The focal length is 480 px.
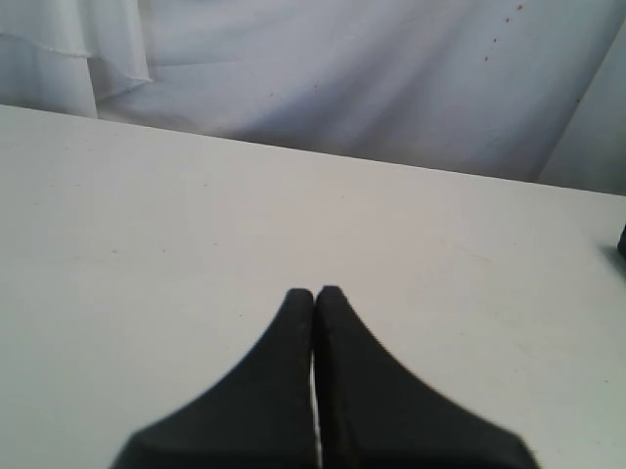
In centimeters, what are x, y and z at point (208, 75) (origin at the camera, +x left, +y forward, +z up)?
(17.3, 81.8, 23.3)

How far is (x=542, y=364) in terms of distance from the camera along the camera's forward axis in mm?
395

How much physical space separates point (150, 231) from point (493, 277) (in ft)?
1.139

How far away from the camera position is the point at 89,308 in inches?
14.78

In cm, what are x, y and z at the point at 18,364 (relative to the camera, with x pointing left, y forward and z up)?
(19.4, 32.3, -10.1)

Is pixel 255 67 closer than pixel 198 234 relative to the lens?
No

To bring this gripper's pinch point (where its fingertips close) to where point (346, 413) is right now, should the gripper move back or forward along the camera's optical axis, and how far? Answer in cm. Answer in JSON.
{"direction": "back", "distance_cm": 5.6}

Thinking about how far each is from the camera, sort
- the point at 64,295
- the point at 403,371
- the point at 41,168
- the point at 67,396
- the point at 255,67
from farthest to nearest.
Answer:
the point at 255,67 > the point at 41,168 > the point at 64,295 > the point at 67,396 > the point at 403,371

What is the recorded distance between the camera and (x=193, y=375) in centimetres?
33.5

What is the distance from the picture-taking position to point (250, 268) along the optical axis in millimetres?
447

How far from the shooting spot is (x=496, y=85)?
852mm

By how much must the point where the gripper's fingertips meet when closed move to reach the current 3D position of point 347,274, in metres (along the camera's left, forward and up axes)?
(-0.033, 0.340, -0.027)

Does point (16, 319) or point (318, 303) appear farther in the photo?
point (16, 319)

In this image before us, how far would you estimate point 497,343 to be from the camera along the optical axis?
0.409 m

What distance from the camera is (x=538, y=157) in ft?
3.054

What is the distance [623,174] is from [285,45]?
2.152 feet

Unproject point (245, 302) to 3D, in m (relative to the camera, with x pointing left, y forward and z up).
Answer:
(0.056, 0.406, -0.075)

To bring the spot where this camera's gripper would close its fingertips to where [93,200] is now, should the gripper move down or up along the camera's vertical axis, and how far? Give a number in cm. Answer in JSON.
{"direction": "up", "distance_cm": 4.5}

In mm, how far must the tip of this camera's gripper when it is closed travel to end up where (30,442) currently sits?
250

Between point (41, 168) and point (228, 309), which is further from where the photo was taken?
point (41, 168)

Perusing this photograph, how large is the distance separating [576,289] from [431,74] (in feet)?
1.539

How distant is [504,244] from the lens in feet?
1.809

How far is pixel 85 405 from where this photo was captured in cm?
30.4

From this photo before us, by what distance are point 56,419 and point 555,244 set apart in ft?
1.724

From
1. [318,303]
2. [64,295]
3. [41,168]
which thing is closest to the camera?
[318,303]

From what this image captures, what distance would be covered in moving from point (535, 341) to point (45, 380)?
1.245ft

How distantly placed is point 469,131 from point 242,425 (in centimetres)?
90.4
